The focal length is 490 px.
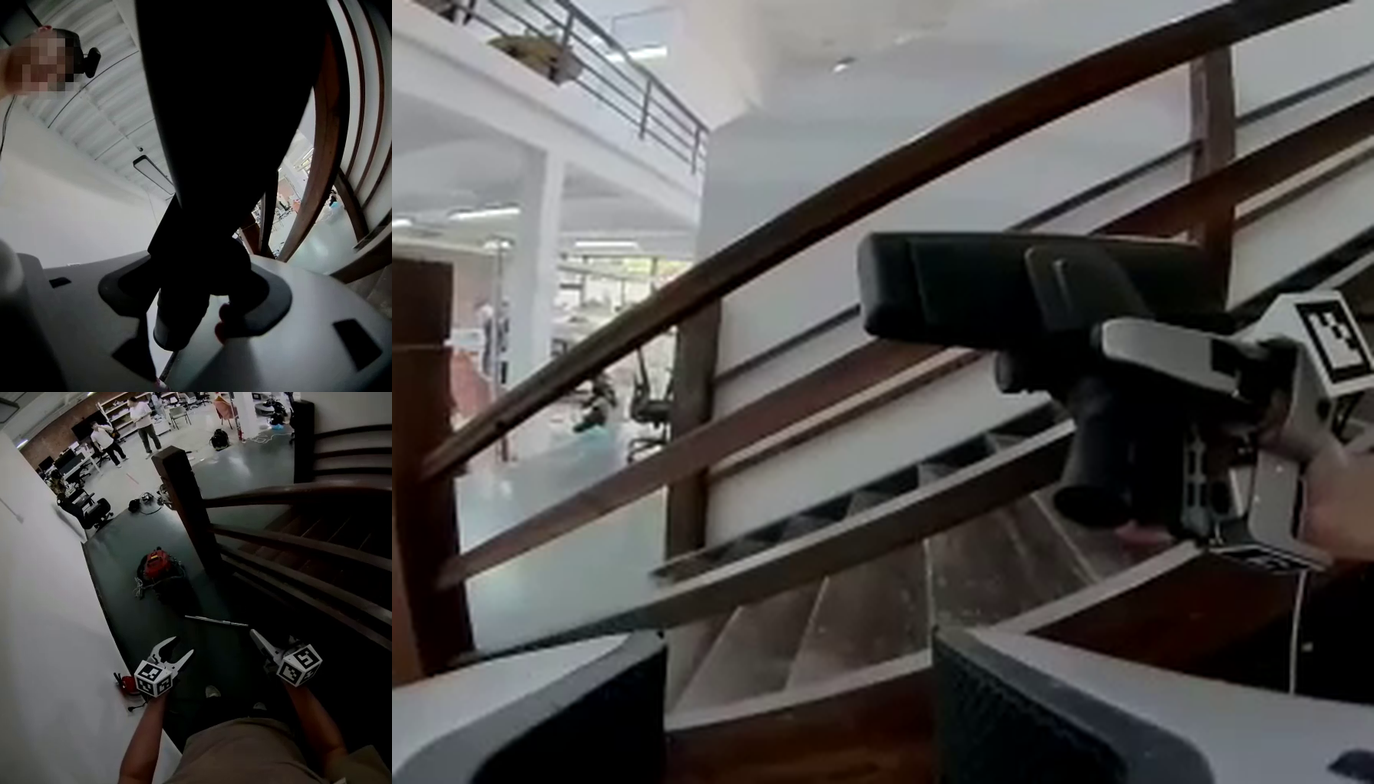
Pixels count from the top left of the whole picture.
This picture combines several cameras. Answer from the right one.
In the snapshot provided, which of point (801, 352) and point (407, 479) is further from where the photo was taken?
point (801, 352)

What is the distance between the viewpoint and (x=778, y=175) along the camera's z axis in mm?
1880

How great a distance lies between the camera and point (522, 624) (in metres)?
1.47

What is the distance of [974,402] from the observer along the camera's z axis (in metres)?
1.86

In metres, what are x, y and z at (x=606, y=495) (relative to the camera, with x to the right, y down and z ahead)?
(-0.365, 0.141, 0.577)

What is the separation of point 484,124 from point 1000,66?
299.3cm

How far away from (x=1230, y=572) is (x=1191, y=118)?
6.116 feet

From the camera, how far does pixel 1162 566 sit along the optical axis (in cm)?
62.9

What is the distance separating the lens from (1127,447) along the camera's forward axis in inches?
9.94

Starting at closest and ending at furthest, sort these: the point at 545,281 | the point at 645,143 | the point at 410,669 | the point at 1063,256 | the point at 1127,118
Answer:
1. the point at 1063,256
2. the point at 410,669
3. the point at 1127,118
4. the point at 545,281
5. the point at 645,143

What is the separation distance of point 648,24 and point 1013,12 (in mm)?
4909

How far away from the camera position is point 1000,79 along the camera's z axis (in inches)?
65.56

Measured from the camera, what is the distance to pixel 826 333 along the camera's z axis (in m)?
1.92

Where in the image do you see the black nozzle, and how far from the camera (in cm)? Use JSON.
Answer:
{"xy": [1009, 288], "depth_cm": 27.5}

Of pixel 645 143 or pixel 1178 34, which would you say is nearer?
pixel 1178 34

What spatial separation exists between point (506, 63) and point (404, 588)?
328.8 centimetres

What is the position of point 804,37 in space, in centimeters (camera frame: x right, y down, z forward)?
(-91.0, -481.2, 569.5)

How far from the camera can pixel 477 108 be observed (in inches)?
82.83
